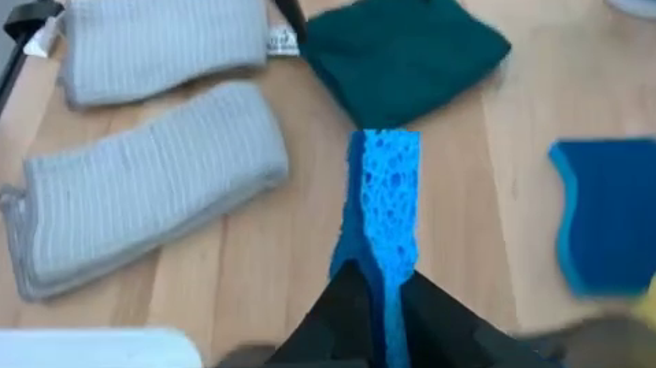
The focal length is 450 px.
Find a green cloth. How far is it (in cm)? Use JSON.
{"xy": [397, 51], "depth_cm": 34.1}
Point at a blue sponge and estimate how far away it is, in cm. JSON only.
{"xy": [616, 237], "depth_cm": 26.0}
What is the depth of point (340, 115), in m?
0.348
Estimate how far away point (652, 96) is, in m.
0.319
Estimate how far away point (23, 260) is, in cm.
29.7
